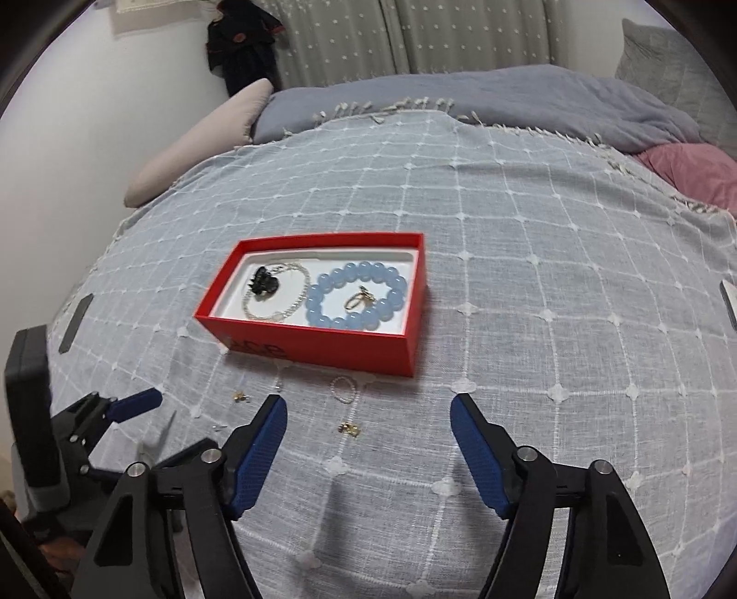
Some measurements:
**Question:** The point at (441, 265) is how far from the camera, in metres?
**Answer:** about 0.261 metres

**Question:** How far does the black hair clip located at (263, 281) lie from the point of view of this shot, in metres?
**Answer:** about 0.228 metres

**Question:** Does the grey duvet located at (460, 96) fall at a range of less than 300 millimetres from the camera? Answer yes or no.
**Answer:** no

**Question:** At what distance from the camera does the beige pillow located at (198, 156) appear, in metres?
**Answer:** about 0.663 metres

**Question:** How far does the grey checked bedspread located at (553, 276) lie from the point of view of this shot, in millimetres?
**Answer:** about 228 millimetres

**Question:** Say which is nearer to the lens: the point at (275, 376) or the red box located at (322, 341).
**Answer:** the red box located at (322, 341)

